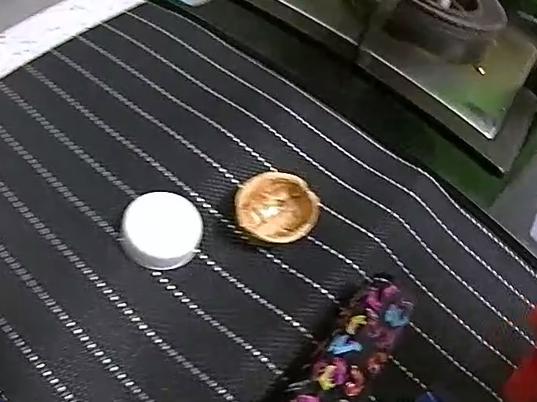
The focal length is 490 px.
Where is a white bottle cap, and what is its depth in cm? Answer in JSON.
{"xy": [161, 227], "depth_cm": 19.5}
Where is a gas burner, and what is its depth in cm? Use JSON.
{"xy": [449, 14], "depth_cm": 26.6}
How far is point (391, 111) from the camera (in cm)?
26.2
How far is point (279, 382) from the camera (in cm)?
18.3
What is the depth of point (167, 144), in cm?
23.5
